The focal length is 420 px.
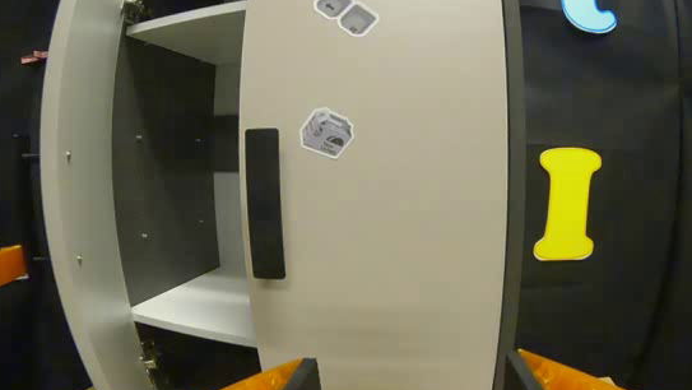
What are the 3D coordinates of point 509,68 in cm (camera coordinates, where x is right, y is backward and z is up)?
(14.1, -32.2, 12.7)

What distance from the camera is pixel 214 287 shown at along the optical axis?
64.7cm

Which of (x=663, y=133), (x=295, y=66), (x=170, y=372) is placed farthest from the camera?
(x=663, y=133)

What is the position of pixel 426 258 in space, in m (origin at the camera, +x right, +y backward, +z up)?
(0.068, -0.344, -0.062)

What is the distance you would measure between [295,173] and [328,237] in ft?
0.219

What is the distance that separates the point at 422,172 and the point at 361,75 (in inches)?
4.15

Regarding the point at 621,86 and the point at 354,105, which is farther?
the point at 621,86

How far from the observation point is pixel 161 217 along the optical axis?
593mm

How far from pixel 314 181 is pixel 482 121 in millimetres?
154

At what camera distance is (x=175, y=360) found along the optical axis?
0.582 metres

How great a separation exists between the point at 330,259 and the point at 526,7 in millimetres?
889

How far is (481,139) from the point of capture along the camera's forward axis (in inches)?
12.99

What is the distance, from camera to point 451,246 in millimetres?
341

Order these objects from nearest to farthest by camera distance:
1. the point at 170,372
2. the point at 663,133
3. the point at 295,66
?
the point at 295,66 < the point at 170,372 < the point at 663,133

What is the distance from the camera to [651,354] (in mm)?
828

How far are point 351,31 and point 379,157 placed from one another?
4.94 inches

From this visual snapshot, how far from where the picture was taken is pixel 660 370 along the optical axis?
0.778 m

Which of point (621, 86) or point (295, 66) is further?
point (621, 86)

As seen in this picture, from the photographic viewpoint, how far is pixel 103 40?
40.5cm

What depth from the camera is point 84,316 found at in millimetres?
389

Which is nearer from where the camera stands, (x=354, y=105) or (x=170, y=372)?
(x=354, y=105)

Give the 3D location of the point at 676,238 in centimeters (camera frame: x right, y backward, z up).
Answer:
(84.3, -79.9, -14.2)

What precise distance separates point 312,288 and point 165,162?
38.6 centimetres
